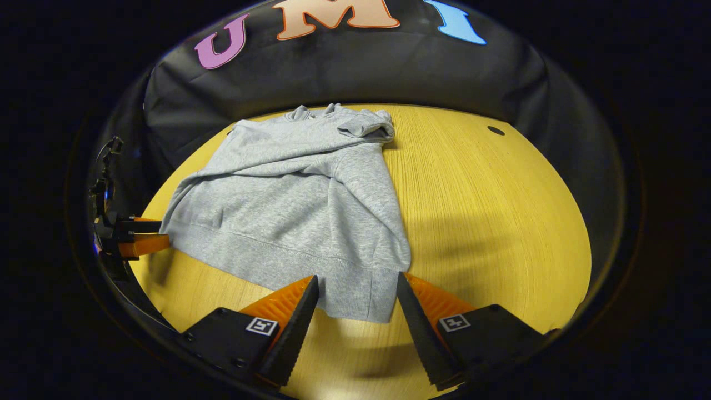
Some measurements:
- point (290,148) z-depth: 9.6 in
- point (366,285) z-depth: 5.1 in
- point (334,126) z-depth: 11.5 in
